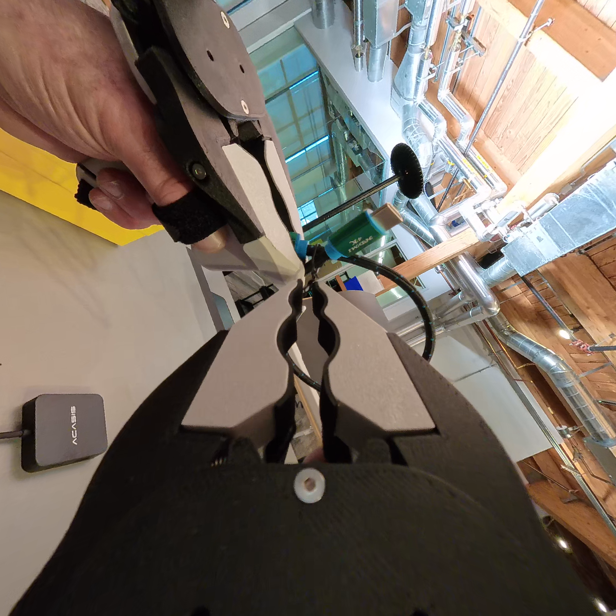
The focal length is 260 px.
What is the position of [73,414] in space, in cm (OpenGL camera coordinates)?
(-22.1, -10.1, -24.3)

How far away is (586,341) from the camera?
3011 millimetres

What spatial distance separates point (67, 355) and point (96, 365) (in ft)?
0.104

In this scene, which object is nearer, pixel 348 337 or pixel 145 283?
pixel 348 337

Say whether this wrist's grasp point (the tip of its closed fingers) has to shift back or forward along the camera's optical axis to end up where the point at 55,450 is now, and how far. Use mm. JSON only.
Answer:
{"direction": "forward", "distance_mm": 66}

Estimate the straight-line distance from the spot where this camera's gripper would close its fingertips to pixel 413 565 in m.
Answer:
0.126

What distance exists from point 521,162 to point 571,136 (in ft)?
4.094

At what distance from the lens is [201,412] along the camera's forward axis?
67 mm

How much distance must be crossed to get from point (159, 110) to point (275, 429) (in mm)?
121

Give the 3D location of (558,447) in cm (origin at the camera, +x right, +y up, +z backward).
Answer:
(360.4, -200.6, -372.0)

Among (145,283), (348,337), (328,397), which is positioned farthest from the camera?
(145,283)

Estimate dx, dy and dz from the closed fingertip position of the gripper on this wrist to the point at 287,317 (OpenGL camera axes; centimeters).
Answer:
(-0.9, -1.8, 5.0)

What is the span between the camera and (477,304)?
10.457 feet

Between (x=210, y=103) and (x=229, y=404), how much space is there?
0.385 feet

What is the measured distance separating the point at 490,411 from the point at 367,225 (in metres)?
5.190

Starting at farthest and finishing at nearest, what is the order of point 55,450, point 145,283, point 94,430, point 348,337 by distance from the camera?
point 145,283, point 94,430, point 55,450, point 348,337

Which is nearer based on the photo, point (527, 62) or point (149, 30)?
point (149, 30)

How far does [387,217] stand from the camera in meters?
0.126

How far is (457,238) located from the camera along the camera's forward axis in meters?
2.844

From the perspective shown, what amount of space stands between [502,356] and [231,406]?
498.6cm

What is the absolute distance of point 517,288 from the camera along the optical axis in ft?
11.493

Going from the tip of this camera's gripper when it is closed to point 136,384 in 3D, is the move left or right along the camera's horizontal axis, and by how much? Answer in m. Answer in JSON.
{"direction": "left", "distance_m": 0.227}

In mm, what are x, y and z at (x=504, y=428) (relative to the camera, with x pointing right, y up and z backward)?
(3056, -1881, -4025)

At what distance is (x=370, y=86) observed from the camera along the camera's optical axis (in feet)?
11.432

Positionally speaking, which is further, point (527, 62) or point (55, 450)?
point (527, 62)

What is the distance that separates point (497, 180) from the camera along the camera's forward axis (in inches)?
105.85

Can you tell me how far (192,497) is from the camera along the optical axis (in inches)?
1.88
